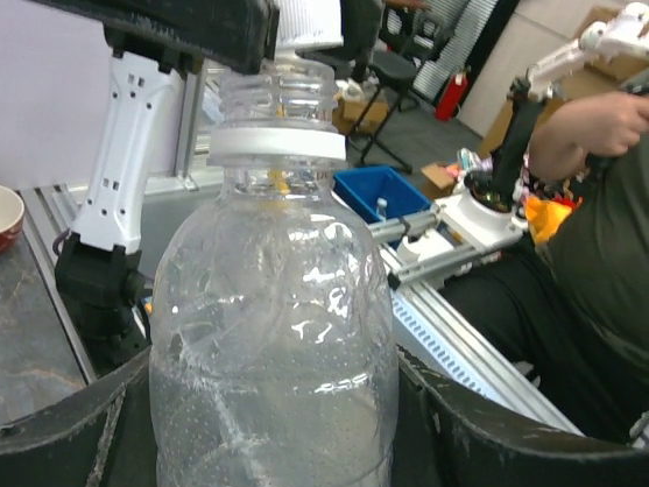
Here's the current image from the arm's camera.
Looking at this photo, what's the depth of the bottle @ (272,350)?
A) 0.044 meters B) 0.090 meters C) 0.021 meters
B
